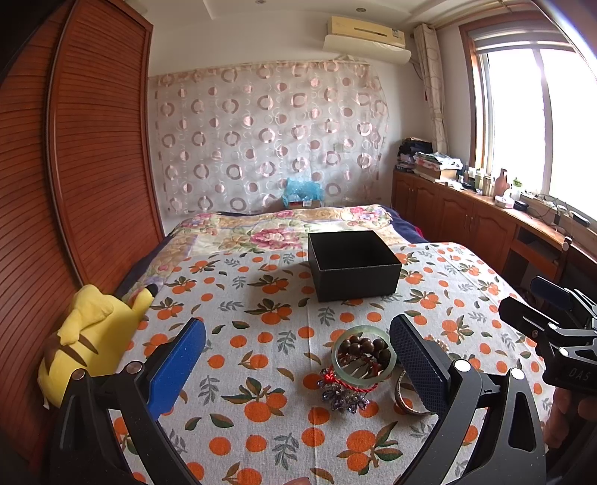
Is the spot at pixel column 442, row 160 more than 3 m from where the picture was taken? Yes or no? no
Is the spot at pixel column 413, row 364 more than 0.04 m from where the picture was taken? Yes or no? yes
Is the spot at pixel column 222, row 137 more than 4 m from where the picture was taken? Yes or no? no
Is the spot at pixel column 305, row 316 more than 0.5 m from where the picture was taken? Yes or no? no
